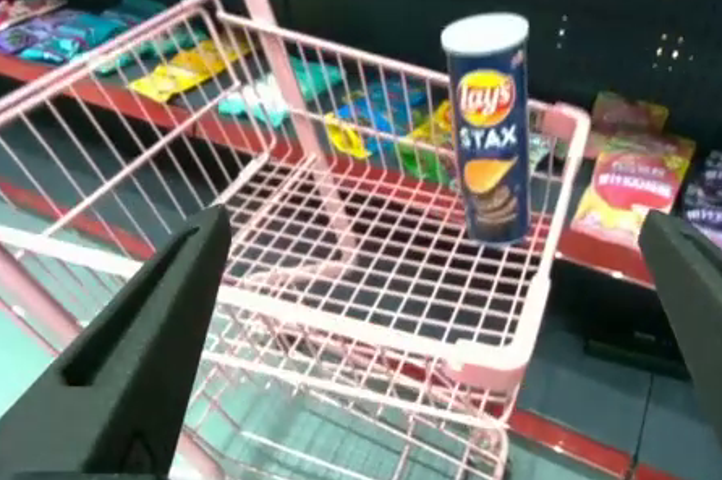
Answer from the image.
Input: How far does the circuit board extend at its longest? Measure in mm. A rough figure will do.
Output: Can't see any circuit board.
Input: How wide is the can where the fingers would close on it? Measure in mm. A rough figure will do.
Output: 61
